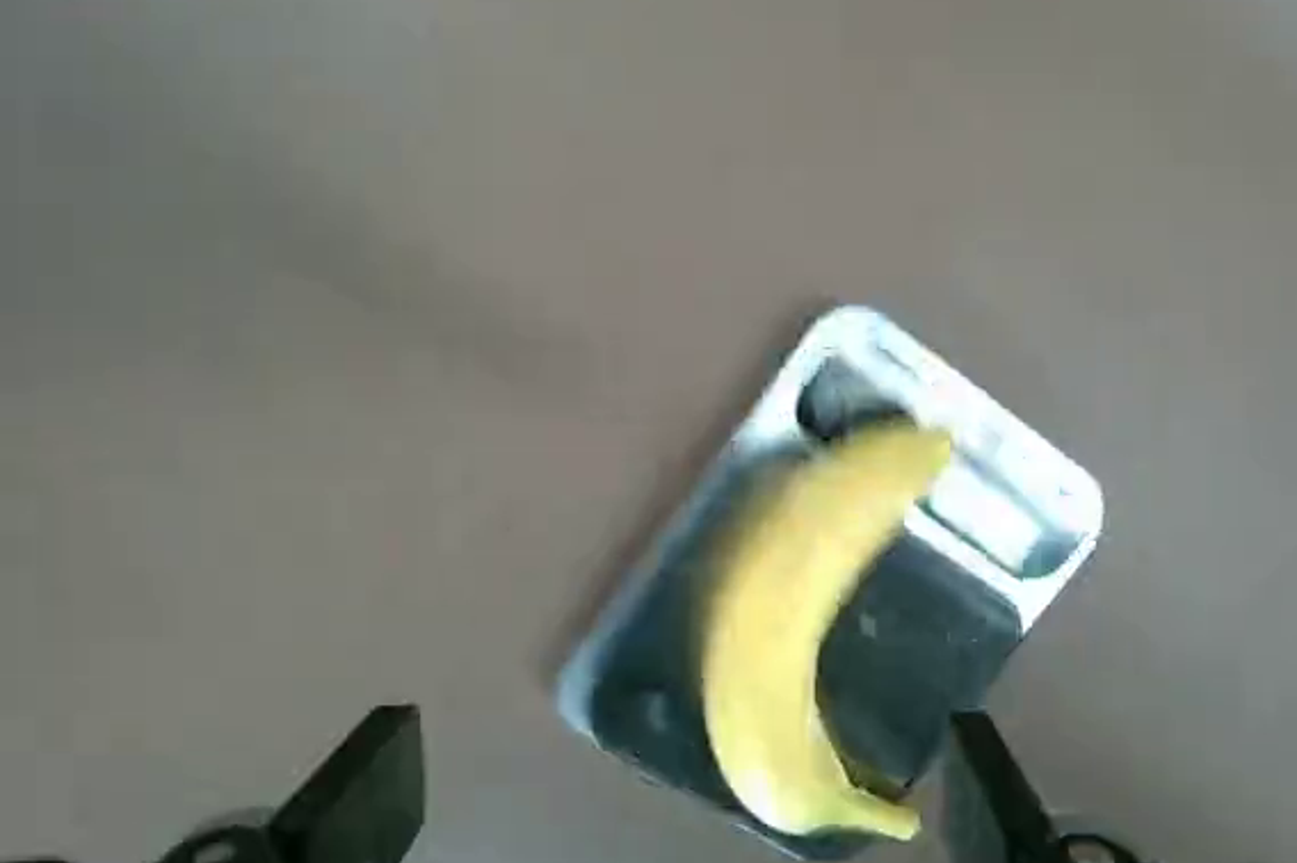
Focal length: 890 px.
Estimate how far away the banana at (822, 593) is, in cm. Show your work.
True size ≈ 14.7 cm
Endpoints: (802, 832), (835, 446)
Size in pixels = sqrt((835 - 802)^2 + (832 - 446)^2) = 387 px
Distance = focal length * true size / size in pixels = 890 * 14.7 / 387 = 33.8 cm
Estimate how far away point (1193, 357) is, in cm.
36.7
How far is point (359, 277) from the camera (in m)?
0.33
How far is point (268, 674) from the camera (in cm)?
35.7
